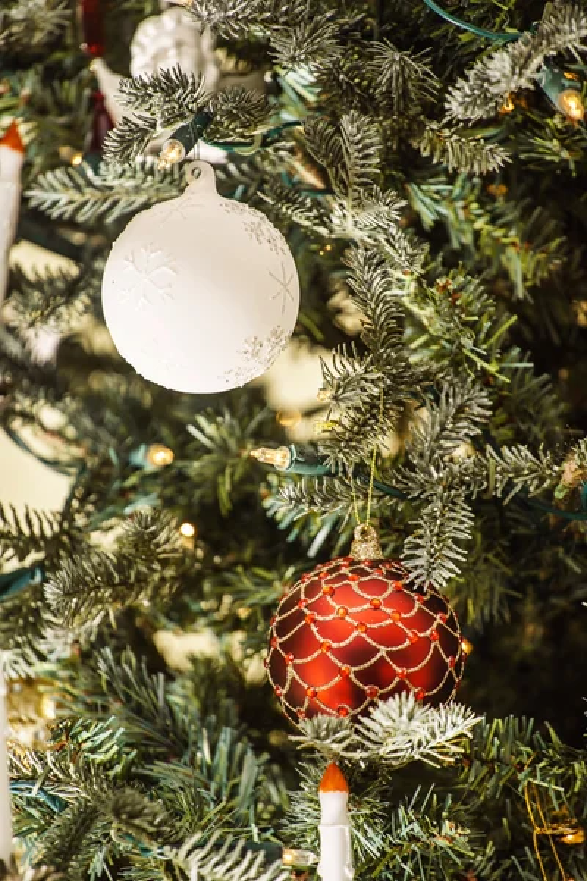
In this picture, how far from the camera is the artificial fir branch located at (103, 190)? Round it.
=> roughly 67cm
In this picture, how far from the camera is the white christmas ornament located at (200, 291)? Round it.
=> roughly 53cm
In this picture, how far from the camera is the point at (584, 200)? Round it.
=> roughly 66cm
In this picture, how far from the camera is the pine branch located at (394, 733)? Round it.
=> roughly 51cm
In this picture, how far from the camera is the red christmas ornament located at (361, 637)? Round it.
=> roughly 53cm
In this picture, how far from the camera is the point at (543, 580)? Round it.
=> roughly 69cm
